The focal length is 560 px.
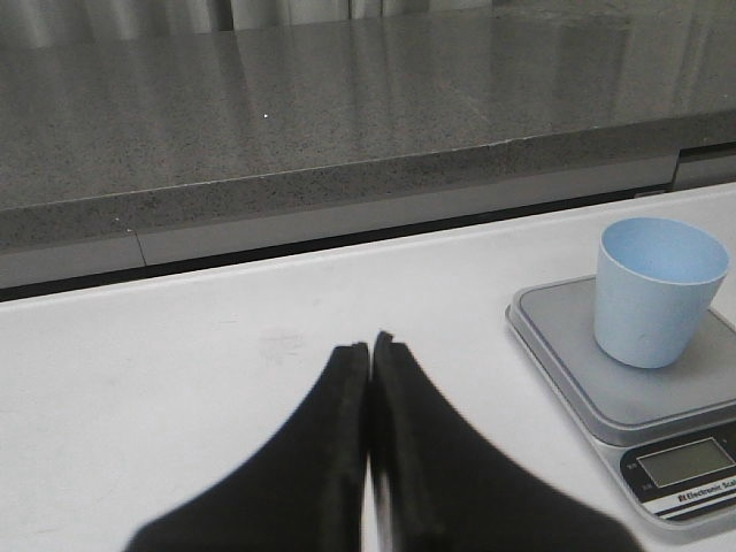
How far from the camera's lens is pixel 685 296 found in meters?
0.337

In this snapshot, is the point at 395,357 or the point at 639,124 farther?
the point at 639,124

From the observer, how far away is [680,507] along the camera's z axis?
12.60 inches

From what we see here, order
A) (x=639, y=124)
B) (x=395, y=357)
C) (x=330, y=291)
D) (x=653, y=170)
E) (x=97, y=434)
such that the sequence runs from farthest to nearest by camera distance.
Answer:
1. (x=653, y=170)
2. (x=639, y=124)
3. (x=330, y=291)
4. (x=97, y=434)
5. (x=395, y=357)

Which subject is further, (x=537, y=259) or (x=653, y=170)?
(x=653, y=170)

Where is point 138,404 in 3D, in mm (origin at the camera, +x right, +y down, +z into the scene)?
(-174, 116, 429)

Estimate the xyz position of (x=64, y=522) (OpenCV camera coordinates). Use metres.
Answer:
(-0.188, 0.169, 0.352)

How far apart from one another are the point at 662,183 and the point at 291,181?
1.419 ft

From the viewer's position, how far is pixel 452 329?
481mm

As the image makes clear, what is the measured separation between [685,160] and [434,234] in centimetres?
30.6

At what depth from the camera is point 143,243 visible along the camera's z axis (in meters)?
0.546

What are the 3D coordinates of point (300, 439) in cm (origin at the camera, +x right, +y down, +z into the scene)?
(-1.0, 2.7, 8.1)

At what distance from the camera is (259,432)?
15.78 inches

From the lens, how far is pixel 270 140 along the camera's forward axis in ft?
1.942

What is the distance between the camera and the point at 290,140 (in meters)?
0.590

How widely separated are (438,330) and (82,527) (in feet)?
0.945

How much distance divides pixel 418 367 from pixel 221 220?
0.468 metres

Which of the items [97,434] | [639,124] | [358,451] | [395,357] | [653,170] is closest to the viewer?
[358,451]

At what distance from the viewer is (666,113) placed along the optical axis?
604 millimetres

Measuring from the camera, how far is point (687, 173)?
2.154 feet

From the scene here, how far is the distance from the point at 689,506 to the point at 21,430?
44.3cm

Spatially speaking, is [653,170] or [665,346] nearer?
[665,346]

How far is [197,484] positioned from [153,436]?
2.23 inches
